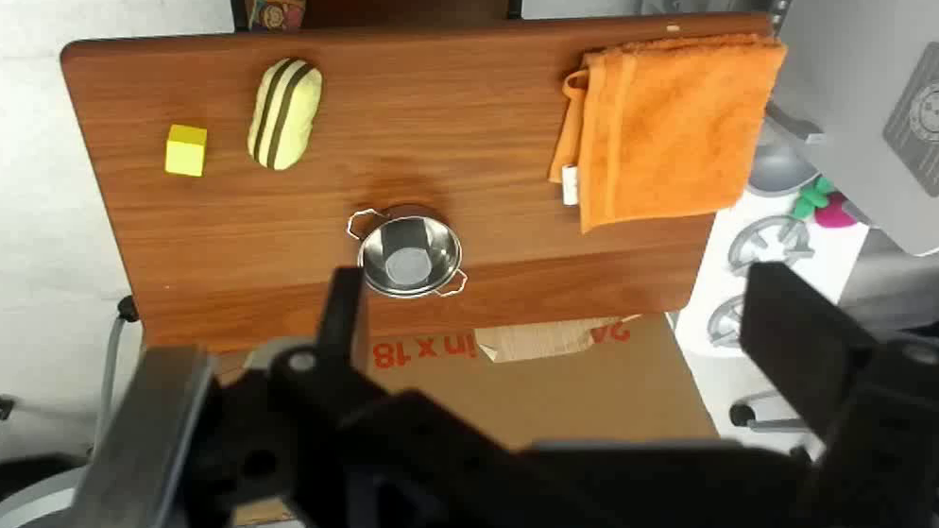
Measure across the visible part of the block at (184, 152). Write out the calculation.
Actual span ~ 4.0 cm
Edges: (182, 174), (188, 126)
Apparent span = sqrt((188 - 182)**2 + (174 - 126)**2) = 48 px
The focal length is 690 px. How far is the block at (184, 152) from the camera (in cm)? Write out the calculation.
Distance from the camera = focal length * actual span / apparent span = 690 * 4.0 / 48 = 57.5 cm
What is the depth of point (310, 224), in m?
0.667
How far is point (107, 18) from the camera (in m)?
1.227
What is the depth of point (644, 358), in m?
0.766
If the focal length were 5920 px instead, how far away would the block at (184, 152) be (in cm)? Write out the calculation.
Distance from the camera = focal length * actual span / apparent span = 5920 * 4.0 / 48 = 493.3 cm
